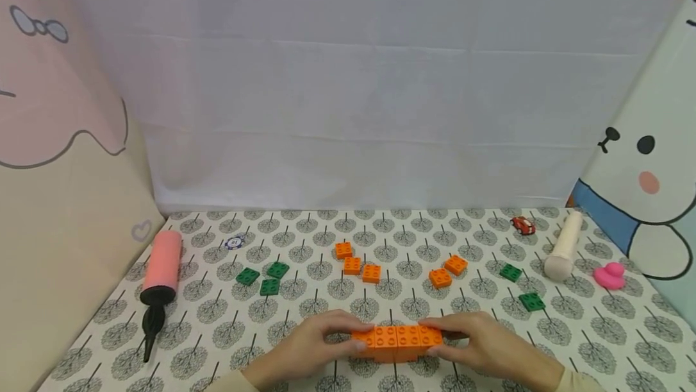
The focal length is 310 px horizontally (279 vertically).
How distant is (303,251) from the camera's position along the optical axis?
25.53 inches

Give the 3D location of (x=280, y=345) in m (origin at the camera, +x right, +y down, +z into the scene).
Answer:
(-0.087, 0.214, 0.407)

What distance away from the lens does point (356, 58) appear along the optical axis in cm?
51.8

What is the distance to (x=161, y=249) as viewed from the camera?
2.020 feet

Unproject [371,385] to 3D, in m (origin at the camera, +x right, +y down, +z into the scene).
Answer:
(0.034, 0.299, 0.440)

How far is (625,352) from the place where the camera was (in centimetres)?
44.7

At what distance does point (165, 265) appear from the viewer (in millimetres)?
589

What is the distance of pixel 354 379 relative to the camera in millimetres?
448

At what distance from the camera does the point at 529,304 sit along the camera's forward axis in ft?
1.681

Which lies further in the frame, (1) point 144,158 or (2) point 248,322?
(1) point 144,158

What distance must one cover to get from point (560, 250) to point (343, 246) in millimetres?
423

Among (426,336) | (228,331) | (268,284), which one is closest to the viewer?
(426,336)

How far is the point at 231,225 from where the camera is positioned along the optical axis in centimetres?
71.9

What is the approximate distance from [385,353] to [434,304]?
136 millimetres

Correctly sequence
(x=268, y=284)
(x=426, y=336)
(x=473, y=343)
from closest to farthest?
(x=473, y=343) → (x=426, y=336) → (x=268, y=284)

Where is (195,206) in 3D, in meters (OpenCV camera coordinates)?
(-0.360, 0.026, 0.752)

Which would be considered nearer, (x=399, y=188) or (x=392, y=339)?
(x=392, y=339)

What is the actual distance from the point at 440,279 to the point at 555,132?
41.0 centimetres

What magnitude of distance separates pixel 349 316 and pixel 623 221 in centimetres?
59.8

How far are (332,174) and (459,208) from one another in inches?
12.61

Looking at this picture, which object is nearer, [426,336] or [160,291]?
[426,336]

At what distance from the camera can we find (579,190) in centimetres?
70.1

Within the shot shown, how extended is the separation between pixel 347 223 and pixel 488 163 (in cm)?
34.5
